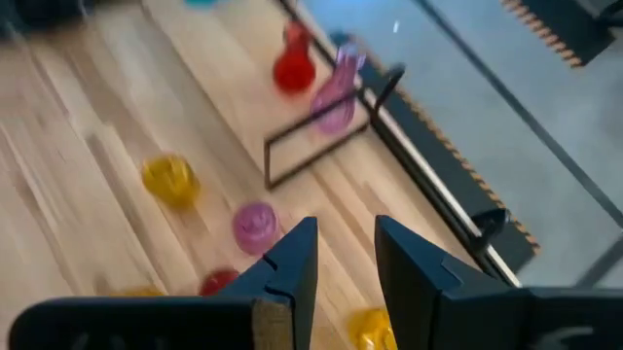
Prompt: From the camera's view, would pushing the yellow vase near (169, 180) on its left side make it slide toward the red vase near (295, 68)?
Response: yes

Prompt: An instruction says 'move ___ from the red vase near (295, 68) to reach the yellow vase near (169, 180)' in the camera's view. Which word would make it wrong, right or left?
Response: right

